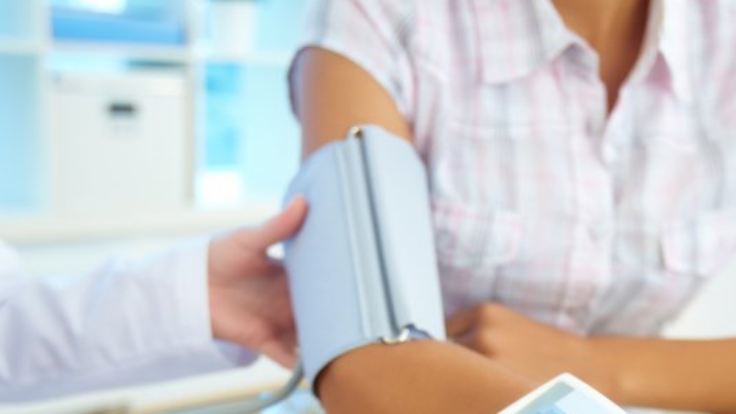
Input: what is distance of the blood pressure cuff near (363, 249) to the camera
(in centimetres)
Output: About 65.0 cm.
